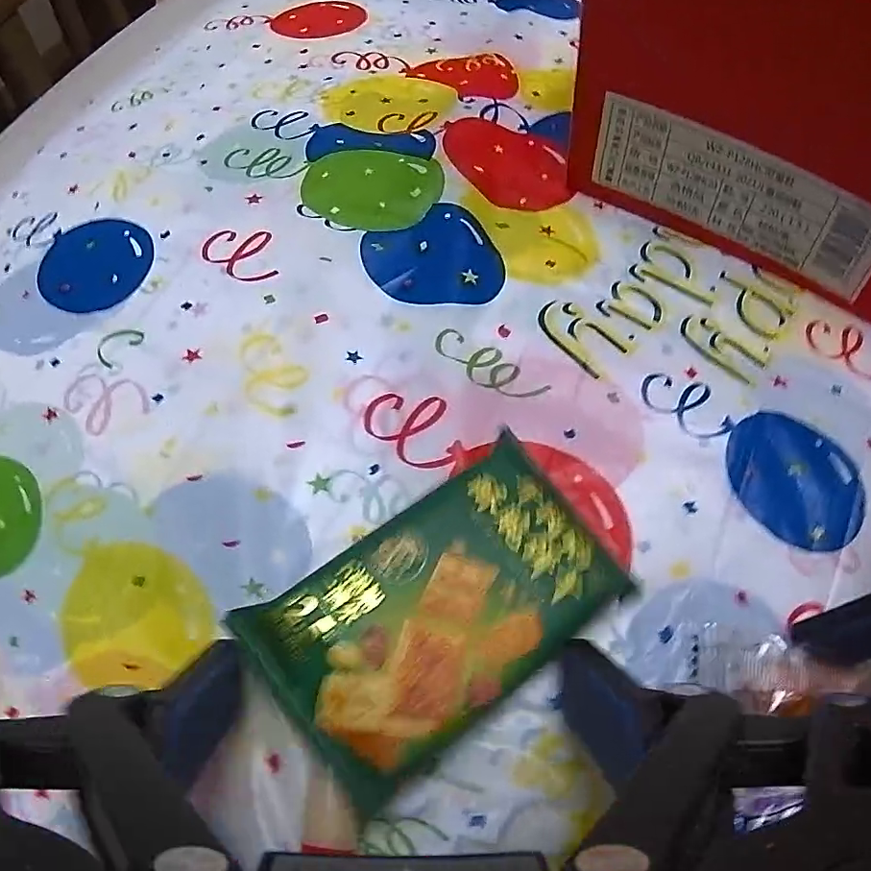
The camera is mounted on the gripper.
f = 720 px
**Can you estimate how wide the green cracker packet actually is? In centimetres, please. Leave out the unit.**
5

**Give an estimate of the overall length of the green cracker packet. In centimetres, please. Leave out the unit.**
8

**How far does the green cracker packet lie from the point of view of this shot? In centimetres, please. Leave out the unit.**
15

